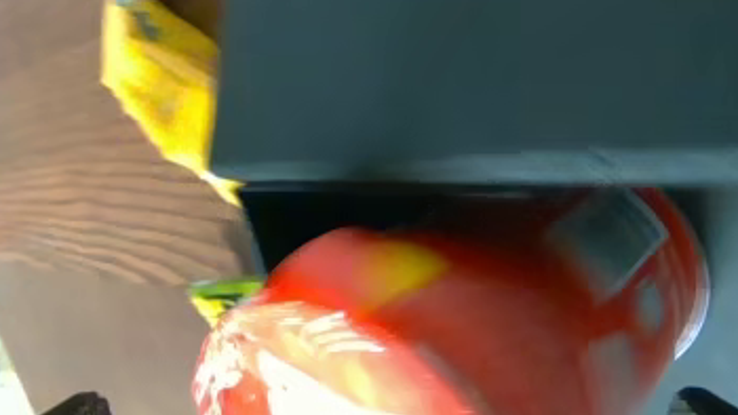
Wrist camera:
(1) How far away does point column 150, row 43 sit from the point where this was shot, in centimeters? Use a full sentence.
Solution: The z-distance from the camera to point column 150, row 43 is 25.5 cm.
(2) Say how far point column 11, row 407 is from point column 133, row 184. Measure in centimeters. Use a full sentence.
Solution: Point column 133, row 184 lies at a distance from point column 11, row 407 of about 79.2 cm.
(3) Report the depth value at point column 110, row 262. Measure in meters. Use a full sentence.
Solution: Relative to the camera, point column 110, row 262 sits at a depth of 0.442 m.
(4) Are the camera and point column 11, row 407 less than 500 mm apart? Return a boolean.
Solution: False
